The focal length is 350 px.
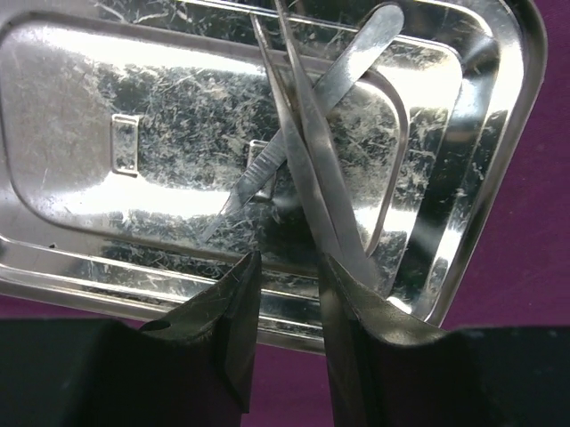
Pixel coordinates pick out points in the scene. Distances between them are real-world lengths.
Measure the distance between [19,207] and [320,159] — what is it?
144 millimetres

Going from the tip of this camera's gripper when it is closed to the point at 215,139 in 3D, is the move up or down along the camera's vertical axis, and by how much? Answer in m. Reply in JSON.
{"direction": "up", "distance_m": 0.051}

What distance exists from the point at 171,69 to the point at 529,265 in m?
0.18

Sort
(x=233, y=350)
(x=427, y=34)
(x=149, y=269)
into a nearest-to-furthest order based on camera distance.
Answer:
(x=233, y=350)
(x=427, y=34)
(x=149, y=269)

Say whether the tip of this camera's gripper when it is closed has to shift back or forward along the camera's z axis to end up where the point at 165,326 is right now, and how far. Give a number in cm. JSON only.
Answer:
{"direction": "back", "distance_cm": 7.7}

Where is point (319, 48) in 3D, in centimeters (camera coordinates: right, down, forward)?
(1.0, -6.4, 13.1)

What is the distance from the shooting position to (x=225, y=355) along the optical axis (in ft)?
0.24

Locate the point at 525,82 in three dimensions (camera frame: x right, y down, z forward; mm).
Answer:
(87, -51, 129)

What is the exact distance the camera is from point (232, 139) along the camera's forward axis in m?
0.15

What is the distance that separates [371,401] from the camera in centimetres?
6.2

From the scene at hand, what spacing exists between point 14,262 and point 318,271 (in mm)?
153

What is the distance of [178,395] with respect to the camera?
5.4 centimetres

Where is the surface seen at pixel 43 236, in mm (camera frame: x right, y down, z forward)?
(-122, 8, 169)

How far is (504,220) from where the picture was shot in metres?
0.15

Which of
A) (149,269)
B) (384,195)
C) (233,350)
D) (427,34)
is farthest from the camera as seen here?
(149,269)

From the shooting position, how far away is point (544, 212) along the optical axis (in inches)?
5.82

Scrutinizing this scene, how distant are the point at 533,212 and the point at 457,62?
0.236ft

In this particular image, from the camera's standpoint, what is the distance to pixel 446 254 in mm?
157

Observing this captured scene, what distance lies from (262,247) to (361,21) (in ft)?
0.33

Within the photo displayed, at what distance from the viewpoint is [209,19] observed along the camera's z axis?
5.12 inches

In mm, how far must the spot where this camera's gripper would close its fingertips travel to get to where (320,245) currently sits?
18

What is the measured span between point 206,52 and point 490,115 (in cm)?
11.2

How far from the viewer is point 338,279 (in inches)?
4.28

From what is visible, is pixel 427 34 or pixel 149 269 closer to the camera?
pixel 427 34

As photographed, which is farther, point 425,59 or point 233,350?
point 425,59

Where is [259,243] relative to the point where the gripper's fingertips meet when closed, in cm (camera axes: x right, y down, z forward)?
(-1.4, -0.7, 1.3)

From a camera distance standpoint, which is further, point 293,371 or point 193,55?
point 293,371
